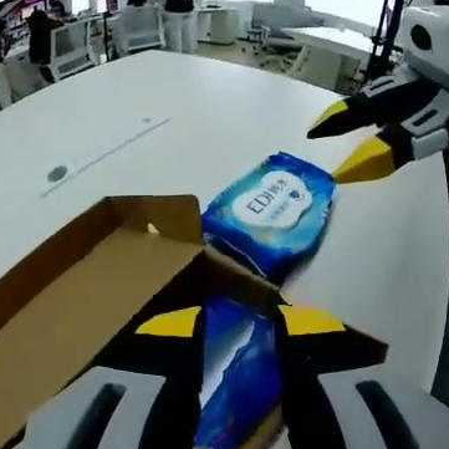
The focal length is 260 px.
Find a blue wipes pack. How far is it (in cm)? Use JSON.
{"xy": [266, 220], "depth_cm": 28.3}
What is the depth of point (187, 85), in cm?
66.1
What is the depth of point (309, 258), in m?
0.291
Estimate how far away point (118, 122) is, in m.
0.493
